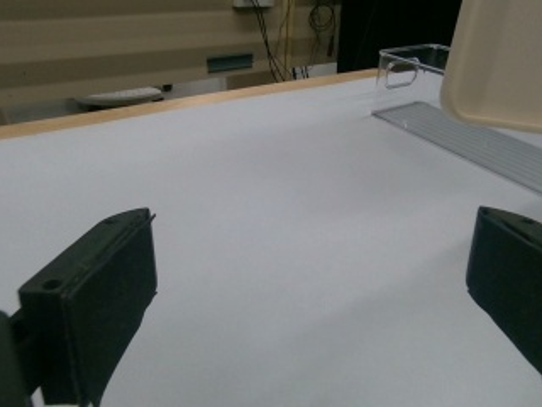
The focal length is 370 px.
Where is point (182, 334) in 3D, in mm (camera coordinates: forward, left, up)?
(185, 45, -66)

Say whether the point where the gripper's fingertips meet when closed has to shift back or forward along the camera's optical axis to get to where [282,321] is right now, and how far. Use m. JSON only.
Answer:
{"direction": "forward", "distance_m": 0.079}

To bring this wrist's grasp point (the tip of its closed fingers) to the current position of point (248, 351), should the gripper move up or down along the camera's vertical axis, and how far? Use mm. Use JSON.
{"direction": "down", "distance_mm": 64}

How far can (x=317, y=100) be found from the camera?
0.48 meters

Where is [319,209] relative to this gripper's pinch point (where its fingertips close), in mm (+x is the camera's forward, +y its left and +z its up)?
(165, -27, 3)

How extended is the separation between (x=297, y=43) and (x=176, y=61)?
0.55m

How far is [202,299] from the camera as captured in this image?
20.4 cm

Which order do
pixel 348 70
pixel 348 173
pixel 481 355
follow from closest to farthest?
1. pixel 481 355
2. pixel 348 173
3. pixel 348 70

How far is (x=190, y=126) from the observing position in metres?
0.40

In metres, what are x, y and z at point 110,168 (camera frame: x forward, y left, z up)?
(0.321, 0.140, 0.030)

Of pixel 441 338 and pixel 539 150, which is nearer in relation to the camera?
pixel 441 338

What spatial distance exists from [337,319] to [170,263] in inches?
4.15

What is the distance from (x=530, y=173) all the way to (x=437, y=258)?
0.17m

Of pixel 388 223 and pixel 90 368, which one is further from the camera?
pixel 388 223

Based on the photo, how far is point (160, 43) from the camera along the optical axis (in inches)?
53.72

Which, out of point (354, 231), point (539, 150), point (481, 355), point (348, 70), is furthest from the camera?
point (348, 70)

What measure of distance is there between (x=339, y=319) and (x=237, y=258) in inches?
2.88

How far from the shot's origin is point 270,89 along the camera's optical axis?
587mm

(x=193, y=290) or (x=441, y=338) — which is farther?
(x=193, y=290)

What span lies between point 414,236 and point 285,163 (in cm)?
13.4

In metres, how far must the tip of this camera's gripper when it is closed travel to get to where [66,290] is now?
0.07

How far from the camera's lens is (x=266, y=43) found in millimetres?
1577

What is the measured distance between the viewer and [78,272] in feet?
0.23

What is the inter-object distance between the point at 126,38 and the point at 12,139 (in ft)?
3.62

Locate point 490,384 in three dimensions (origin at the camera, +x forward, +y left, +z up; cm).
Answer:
(16.7, -10.0, -8.3)

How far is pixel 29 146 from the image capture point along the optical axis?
349 mm

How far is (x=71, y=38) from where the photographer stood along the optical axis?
3.975 feet
